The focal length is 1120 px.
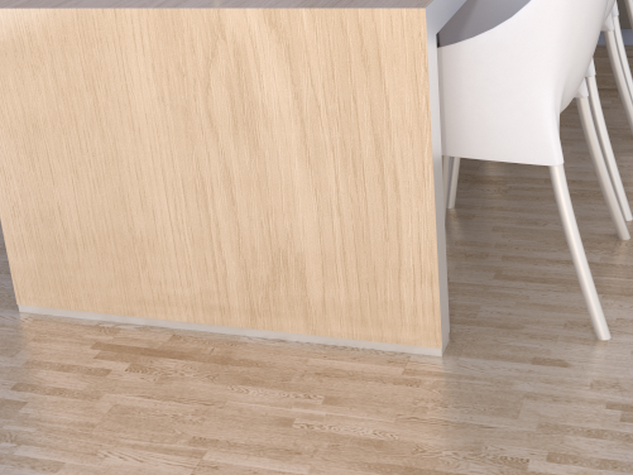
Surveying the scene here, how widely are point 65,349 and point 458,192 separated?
116cm

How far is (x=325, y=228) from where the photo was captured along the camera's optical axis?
2.25 metres

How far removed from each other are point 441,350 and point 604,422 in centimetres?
37

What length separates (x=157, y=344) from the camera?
2.42 meters

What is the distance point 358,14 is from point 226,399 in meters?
0.78

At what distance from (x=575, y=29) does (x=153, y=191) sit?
92cm

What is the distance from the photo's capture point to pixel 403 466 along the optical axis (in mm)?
1969

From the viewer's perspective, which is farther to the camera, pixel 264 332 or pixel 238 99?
pixel 264 332

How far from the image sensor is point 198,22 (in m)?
2.15

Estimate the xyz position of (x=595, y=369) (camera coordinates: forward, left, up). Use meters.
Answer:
(2.20, -0.54, -0.25)

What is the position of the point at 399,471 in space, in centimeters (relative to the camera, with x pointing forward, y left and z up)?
(196, -14, -40)

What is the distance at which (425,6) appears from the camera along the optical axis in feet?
6.54

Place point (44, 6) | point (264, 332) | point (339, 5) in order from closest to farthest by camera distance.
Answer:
1. point (339, 5)
2. point (44, 6)
3. point (264, 332)

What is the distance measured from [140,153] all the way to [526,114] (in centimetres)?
79

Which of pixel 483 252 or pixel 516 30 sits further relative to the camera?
pixel 483 252

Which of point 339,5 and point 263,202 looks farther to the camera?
point 263,202

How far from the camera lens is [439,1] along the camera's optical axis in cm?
208

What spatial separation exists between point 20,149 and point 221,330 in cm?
58

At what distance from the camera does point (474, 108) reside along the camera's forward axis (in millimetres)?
2197

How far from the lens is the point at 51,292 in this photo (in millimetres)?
2556

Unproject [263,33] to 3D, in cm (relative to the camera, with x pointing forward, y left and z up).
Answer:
(211, 10, 39)

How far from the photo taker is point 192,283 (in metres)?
2.41

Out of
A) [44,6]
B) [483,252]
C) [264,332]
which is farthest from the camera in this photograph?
[483,252]
